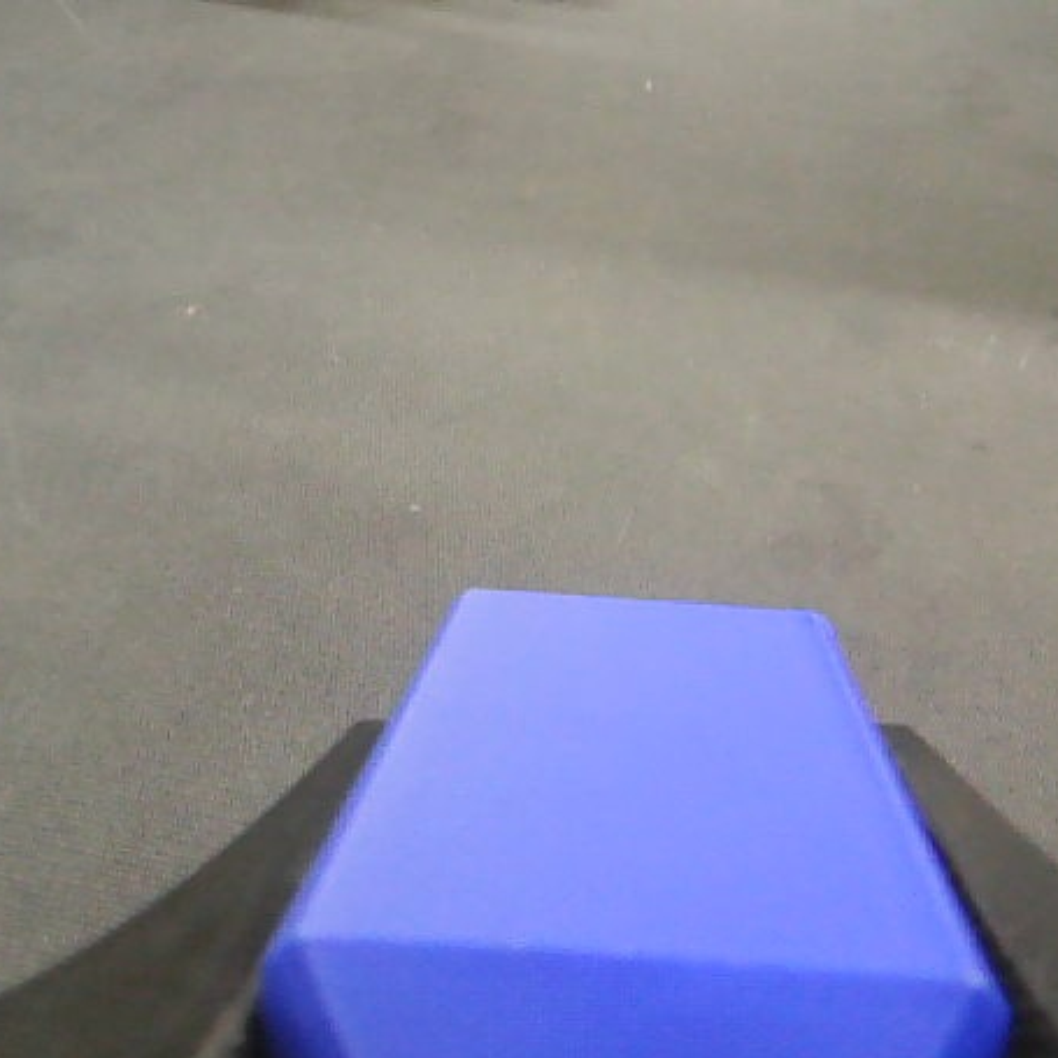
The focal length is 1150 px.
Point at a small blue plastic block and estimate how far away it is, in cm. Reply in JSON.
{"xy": [628, 877], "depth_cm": 8.5}
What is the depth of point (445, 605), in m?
0.427
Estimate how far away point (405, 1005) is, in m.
0.076
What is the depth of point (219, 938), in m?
0.082
